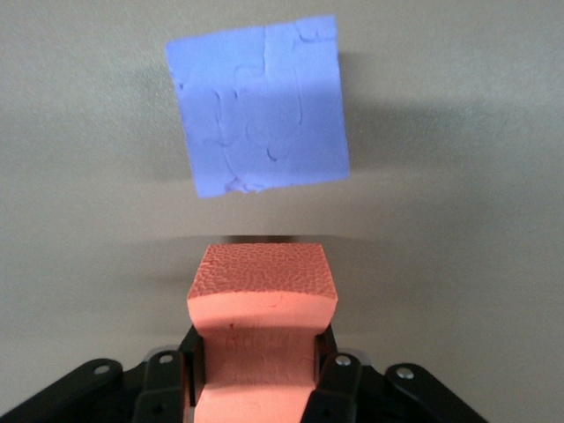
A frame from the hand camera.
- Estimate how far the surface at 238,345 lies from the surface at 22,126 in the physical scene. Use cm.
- approx. 16.6 centimetres
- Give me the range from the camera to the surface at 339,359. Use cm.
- approx. 11.8 centimetres
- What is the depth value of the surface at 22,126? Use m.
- approx. 0.183 metres
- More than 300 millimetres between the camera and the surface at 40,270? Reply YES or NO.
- NO
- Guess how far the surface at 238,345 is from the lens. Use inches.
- approx. 5.4 inches
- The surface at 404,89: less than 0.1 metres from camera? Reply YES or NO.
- NO
